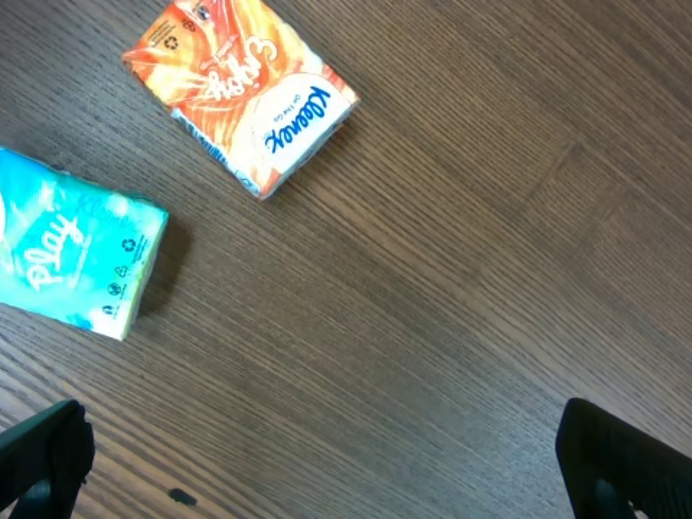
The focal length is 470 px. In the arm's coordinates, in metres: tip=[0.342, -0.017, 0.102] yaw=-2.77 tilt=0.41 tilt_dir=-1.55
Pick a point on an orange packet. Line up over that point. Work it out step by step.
Orange packet: at (224, 62)
Where the gripper would land: (284, 316)
Gap right in the image ≈ -0.024 m
Gap up in the image ≈ 0.098 m
Image right, in the arm's axes = (cos(yaw), sin(yaw)) = (cos(-2.77), sin(-2.77)) = (-0.932, -0.363)
Image up, in the arm's axes = (-sin(yaw), cos(yaw)) = (0.363, -0.932)
Move = gap right × image right + gap up × image up = -0.024 × (-0.932, -0.363) + 0.098 × (0.363, -0.932) = (0.058, -0.083) m
Goal = tip + move = (0.342, -0.017) + (0.058, -0.083) = (0.400, -0.100) m
Distance to move = √(0.058² + (-0.083)²) = 0.101 m
Already lined up (within 0.02 m)? 0.101 ≥ 0.02, so no
